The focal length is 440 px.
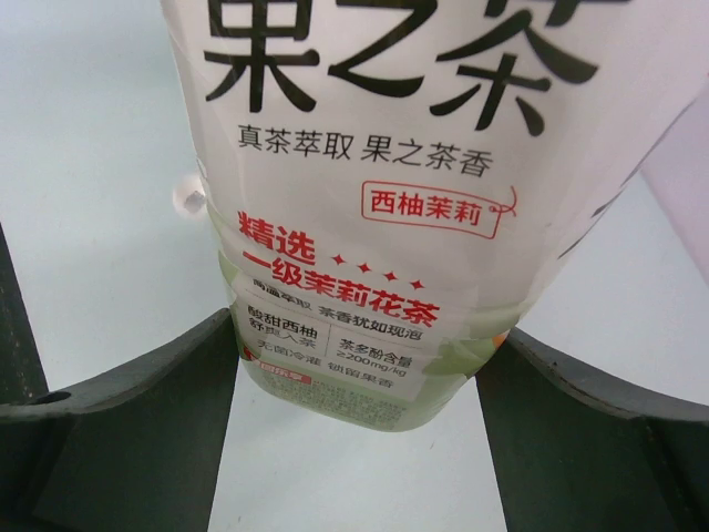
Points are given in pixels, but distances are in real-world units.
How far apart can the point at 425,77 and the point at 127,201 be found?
288mm

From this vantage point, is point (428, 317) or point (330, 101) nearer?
point (330, 101)

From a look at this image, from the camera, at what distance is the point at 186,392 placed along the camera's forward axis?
10.4 centimetres

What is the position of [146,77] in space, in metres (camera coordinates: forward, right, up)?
(0.332, -0.165, 0.148)

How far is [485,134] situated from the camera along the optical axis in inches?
2.43

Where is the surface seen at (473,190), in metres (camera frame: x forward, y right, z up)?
(0.068, 0.018, 0.012)

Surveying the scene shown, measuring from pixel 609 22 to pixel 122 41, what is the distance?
0.385 metres

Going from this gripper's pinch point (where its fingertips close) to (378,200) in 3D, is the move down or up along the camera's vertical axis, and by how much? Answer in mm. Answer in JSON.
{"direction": "up", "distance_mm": 28}

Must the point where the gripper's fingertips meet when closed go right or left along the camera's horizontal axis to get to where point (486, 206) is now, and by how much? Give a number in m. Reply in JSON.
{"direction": "right", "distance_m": 0.022}

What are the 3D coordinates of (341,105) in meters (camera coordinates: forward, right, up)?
(0.064, -0.003, 0.024)

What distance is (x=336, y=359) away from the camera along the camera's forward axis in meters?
0.097

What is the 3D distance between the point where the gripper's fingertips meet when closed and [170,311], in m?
0.177

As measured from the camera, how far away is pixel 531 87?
2.21 inches

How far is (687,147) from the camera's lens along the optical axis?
0.553 m

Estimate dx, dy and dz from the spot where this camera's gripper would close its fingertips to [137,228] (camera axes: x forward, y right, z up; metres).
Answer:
(0.139, -0.147, 0.043)

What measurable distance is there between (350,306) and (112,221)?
250 millimetres

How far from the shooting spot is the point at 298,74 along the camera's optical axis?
0.062 meters

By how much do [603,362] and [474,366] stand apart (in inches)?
15.21

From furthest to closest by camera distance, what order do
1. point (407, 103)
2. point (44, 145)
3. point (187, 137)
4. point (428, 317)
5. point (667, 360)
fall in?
point (667, 360) → point (187, 137) → point (44, 145) → point (428, 317) → point (407, 103)

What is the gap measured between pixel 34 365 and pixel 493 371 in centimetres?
25.0

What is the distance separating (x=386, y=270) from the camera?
0.085 m

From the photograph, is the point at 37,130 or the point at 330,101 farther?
the point at 37,130

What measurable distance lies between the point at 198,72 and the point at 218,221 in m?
0.032

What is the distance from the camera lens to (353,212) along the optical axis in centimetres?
7.6

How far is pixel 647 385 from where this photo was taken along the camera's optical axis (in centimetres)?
44.4

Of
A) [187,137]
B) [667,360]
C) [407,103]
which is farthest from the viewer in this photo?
[667,360]
